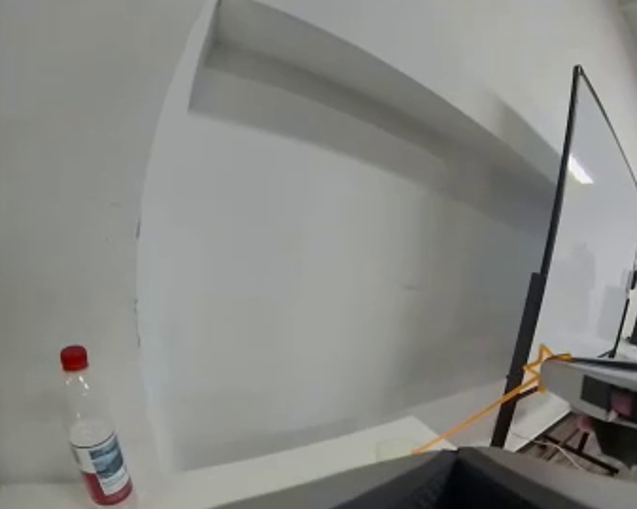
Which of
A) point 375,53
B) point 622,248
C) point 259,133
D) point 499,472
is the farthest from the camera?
point 622,248

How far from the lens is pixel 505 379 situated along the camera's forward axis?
0.962 m

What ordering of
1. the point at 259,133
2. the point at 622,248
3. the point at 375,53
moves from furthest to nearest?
the point at 622,248 → the point at 259,133 → the point at 375,53

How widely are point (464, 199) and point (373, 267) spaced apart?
36.2cm

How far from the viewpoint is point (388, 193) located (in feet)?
2.233

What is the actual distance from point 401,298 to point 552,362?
1.863ft

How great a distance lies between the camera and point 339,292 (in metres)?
0.658

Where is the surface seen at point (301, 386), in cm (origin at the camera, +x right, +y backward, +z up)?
(-5.4, -64.0, -30.0)

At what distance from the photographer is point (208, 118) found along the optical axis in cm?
53.0

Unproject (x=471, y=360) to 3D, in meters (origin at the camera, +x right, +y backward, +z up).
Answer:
(0.525, -0.856, -0.373)

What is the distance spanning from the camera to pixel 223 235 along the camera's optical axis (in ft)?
1.847

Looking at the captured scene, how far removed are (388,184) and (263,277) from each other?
1.149ft

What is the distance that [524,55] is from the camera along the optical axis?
603 mm

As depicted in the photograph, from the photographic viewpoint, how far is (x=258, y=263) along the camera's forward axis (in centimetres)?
59.0

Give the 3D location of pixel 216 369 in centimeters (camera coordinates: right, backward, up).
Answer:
(-21.5, -57.1, -21.9)

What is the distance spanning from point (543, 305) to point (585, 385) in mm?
486

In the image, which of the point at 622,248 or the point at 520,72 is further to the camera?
the point at 622,248

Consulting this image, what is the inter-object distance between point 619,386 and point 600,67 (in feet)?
5.295

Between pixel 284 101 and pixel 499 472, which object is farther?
pixel 284 101

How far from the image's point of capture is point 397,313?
0.721 meters

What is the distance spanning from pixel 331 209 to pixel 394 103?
28.3cm

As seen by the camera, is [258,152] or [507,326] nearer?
[258,152]

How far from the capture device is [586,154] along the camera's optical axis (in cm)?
52.3
